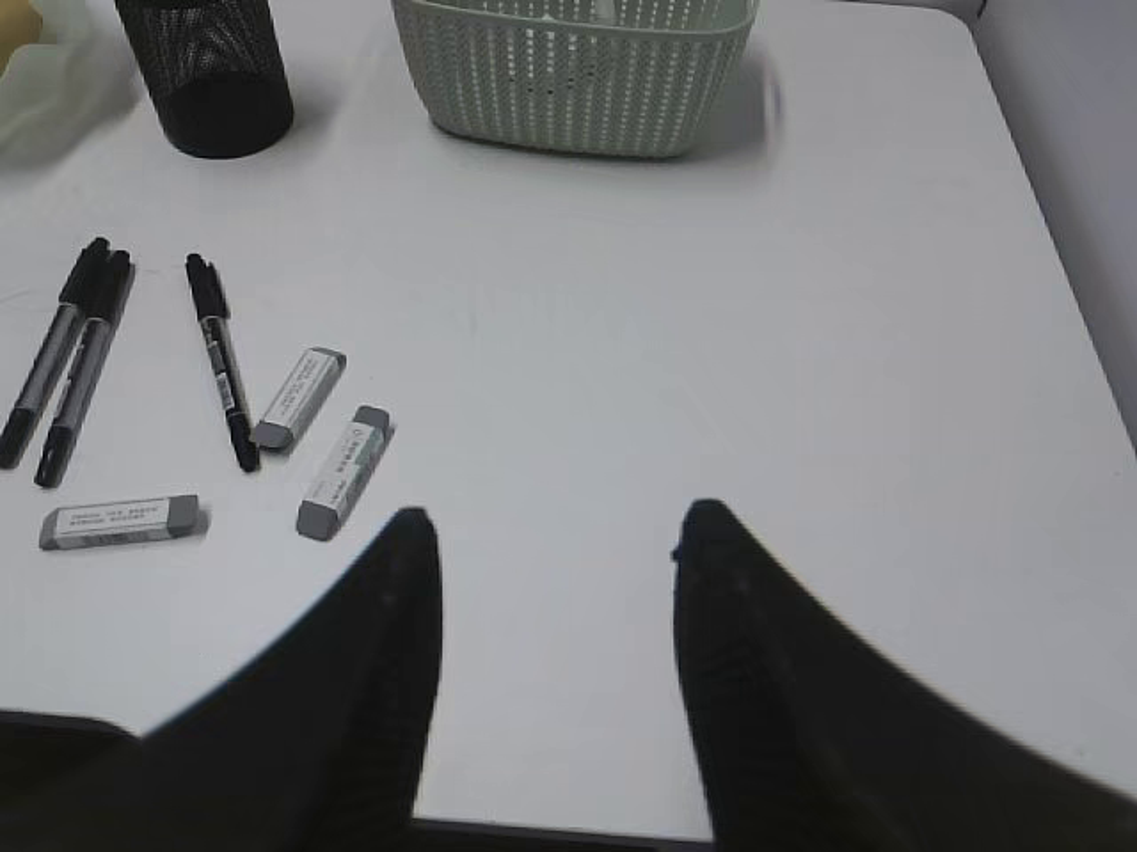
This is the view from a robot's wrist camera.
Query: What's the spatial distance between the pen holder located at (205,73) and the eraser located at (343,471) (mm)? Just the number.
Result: 244
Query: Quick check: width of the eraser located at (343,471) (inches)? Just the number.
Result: 0.8
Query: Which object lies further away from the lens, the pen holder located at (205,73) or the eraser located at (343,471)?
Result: pen holder
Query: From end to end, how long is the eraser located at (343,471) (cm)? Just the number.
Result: 6.3
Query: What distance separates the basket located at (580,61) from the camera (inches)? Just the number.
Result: 17.8
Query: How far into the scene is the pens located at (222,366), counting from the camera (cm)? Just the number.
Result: 39.8
